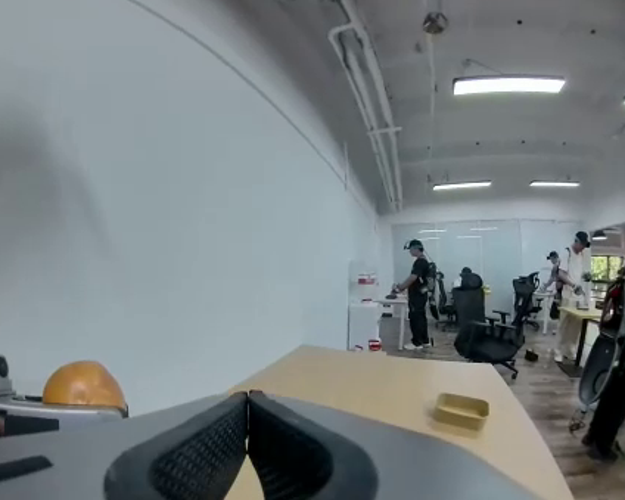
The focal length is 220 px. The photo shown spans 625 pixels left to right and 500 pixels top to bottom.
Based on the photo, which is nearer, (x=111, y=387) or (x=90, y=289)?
(x=111, y=387)

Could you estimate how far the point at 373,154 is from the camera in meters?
4.137

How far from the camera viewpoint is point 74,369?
81mm

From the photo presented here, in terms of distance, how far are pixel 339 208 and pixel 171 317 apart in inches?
73.60

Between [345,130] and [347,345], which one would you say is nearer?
[347,345]

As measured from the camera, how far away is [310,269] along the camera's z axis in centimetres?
141.5

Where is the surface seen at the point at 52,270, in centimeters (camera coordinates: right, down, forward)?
(-48.6, 2.1, 24.3)

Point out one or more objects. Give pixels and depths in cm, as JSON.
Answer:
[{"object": "fruit", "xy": [83, 387], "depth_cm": 7.6}]

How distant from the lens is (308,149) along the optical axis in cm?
158.1

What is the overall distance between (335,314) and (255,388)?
1.240 m

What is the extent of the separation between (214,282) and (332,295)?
49.69 inches

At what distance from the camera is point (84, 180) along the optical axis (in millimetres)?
319

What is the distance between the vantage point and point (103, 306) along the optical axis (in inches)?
13.15

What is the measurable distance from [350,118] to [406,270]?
325.6cm

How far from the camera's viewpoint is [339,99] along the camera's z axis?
105.75 inches

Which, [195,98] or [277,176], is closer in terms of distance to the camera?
[195,98]

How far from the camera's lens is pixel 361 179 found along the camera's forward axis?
3.530 metres

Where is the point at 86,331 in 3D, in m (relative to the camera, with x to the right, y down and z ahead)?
(-0.457, 0.158, 0.287)
